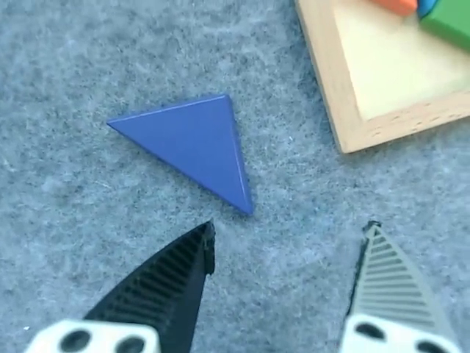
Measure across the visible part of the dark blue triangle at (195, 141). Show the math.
True size ~ 3.2 cm
Endpoints: (178, 169), (226, 95)
Size in the image = sqrt((226 - 178)**2 + (169 - 95)**2) = 88 px
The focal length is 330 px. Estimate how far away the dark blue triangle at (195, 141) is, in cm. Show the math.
Distance = focal length * true size / size in the image = 330 * 3.2 / 88 = 12.0 cm
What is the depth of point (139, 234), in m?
0.139
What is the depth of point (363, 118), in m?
0.117
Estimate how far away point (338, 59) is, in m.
0.109
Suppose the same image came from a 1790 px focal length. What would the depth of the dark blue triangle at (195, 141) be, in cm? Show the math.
Distance = focal length * true size / size in the image = 1790 * 3.2 / 88 = 65.1 cm
